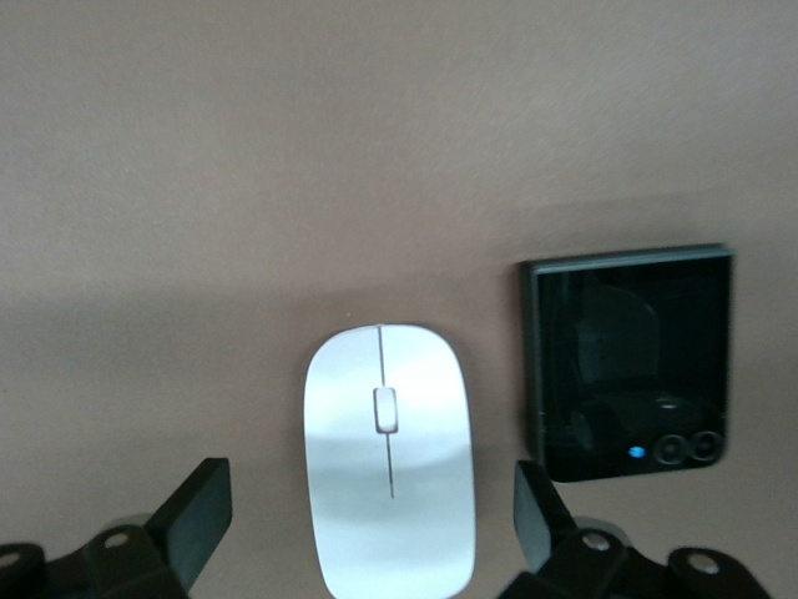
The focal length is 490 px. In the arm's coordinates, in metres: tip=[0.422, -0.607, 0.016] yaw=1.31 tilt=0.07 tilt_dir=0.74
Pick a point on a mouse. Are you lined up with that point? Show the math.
Mouse: at (389, 458)
Where the gripper would land: (372, 487)
Gap right in the picture ~ 0.005 m
Gap up in the picture ~ 0.012 m
Picture right, in the arm's axes = (cos(yaw), sin(yaw)) = (cos(1.31), sin(1.31)) = (0.258, 0.966)
Picture up, in the arm's axes = (-sin(yaw), cos(yaw)) = (-0.966, 0.258)
Move = gap right * picture right + gap up * picture up = 0.005 * (0.258, 0.966) + 0.012 * (-0.966, 0.258) = (-0.010, 0.008) m
New position = tip + move = (0.422, -0.607) + (-0.010, 0.008) = (0.412, -0.599) m
Distance to move = sqrt((-0.010)**2 + 0.008**2) = 0.013 m
Lined up (within 0.02 m)? 0.013 < 0.02, so yes
